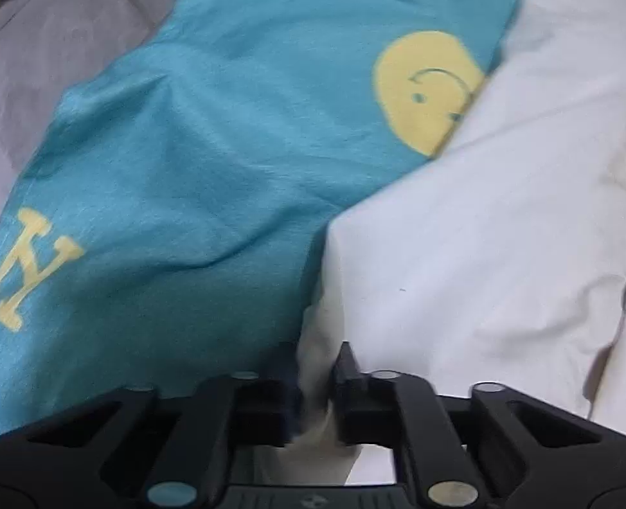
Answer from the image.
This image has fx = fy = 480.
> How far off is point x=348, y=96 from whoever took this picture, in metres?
Approximately 0.214 m.
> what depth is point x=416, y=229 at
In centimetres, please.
The depth is 18.4 cm.
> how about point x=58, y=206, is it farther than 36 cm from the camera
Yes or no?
no
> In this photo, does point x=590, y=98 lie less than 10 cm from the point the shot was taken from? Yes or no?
no
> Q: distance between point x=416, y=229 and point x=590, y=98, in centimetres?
Just about 17.8 cm.
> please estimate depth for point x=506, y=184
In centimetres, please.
The camera is 21.5 cm from point x=506, y=184.
